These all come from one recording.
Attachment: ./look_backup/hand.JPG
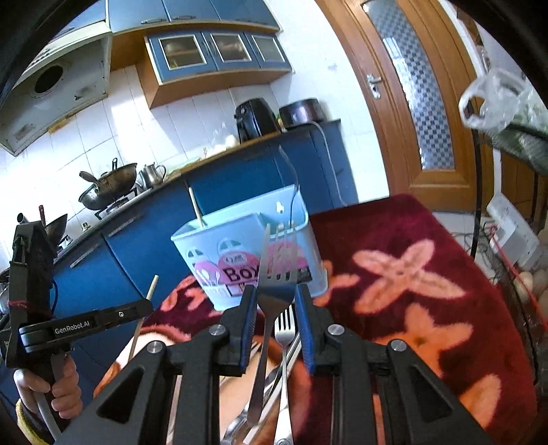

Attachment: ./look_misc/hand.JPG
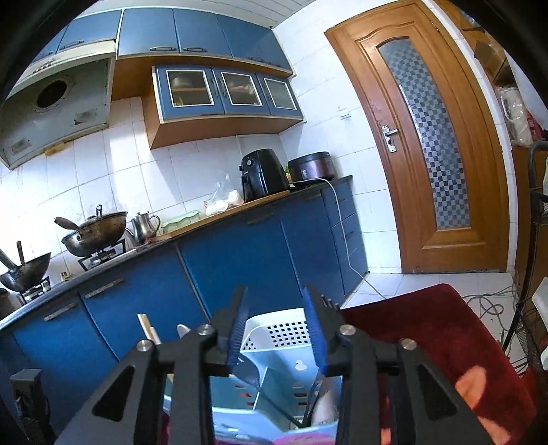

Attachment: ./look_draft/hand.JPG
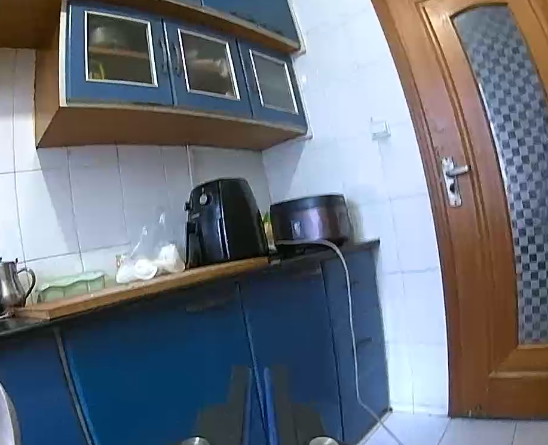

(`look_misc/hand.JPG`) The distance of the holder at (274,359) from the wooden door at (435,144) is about 54.1 inches.
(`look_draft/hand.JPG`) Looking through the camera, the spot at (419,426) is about 49.5 inches away.
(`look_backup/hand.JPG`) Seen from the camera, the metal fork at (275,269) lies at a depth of 5.1 inches.
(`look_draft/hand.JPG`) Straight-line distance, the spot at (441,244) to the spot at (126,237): 45.4 inches.
